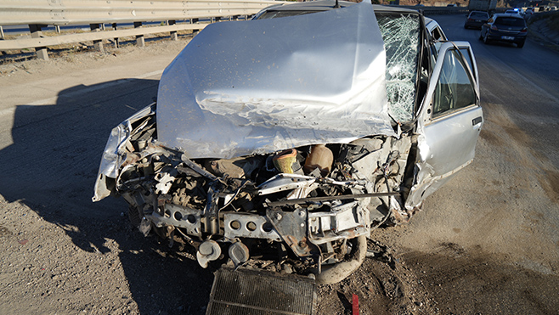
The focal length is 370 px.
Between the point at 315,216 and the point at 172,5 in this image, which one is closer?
the point at 315,216

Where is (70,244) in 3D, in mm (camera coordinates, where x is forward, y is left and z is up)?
(3257, 1810, -757)

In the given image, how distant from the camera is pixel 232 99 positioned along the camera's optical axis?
313 centimetres

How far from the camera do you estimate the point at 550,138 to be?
6470 mm

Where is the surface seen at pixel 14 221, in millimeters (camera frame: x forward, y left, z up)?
(3494, 2453, -589)

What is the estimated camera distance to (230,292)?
2.58 m

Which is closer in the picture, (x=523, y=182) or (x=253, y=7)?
(x=523, y=182)

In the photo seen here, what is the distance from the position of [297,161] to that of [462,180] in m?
3.14

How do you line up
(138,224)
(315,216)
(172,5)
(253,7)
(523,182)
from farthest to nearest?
(253,7), (172,5), (523,182), (138,224), (315,216)

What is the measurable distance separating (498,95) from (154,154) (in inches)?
361

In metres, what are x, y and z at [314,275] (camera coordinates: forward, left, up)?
(2.74, -0.26, -0.87)

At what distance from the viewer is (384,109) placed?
125 inches

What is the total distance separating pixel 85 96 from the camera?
6552 mm

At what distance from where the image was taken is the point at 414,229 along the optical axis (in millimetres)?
3862

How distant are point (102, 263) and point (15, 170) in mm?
2005

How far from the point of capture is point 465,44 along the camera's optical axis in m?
4.30

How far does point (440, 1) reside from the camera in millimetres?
77146

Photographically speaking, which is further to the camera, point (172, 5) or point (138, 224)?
point (172, 5)

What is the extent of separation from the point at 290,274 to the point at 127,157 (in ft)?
4.91

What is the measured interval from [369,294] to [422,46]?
2.45 m

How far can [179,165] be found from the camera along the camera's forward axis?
274 cm

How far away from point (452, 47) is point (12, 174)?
497cm

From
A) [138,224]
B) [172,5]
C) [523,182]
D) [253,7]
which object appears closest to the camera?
[138,224]
